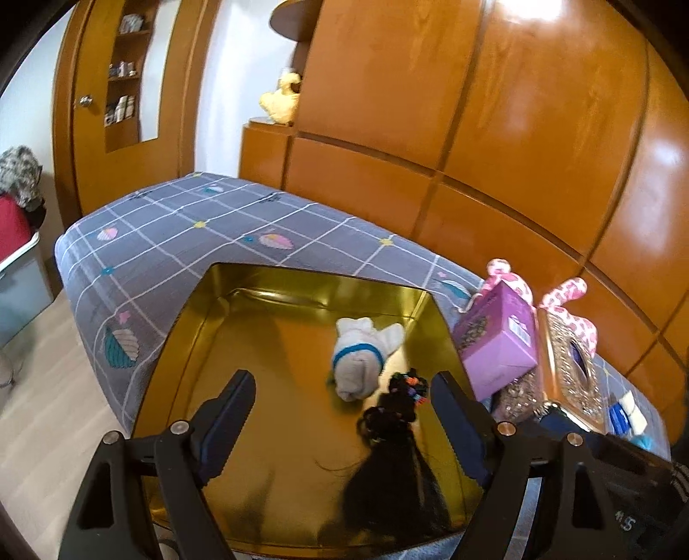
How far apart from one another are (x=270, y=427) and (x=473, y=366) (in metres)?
0.208

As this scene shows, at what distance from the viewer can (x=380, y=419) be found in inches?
8.15

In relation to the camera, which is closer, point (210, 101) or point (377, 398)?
point (377, 398)

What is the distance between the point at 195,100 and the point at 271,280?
182.4cm

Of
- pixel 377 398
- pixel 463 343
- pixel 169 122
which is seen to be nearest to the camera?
pixel 377 398

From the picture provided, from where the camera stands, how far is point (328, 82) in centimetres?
47.3

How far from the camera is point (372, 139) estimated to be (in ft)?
1.674

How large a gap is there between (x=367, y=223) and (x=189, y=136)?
1.661 metres

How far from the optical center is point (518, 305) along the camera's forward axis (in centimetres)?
26.6

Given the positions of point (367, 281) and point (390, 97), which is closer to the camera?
point (367, 281)

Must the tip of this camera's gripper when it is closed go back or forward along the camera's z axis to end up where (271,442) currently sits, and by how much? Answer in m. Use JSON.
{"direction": "forward", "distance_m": 0.068}

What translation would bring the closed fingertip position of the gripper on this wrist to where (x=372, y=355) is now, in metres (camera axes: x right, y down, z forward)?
(0.027, 0.014, 0.100)

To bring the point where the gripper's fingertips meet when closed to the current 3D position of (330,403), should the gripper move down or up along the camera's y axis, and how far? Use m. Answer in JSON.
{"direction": "down", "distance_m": 0.064}

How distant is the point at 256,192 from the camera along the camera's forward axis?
62.1 centimetres

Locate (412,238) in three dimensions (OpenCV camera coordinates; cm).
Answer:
(16.2, -14.5, 58.9)

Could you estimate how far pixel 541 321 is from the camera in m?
0.252

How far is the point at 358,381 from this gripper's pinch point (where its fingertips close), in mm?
104

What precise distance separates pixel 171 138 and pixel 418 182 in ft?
5.545

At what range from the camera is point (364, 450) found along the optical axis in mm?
209

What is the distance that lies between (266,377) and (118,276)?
0.295 m

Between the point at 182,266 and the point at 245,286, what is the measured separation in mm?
129

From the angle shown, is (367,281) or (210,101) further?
(210,101)

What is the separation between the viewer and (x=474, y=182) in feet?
1.494

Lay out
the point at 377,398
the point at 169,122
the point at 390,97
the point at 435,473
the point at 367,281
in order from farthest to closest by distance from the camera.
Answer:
the point at 169,122 > the point at 390,97 > the point at 367,281 > the point at 377,398 > the point at 435,473

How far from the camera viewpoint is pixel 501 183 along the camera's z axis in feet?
1.395

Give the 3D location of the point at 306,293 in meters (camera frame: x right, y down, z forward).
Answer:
(-0.044, -0.009, 0.326)

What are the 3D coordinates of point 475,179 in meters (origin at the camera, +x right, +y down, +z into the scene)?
(0.271, -0.247, 0.451)
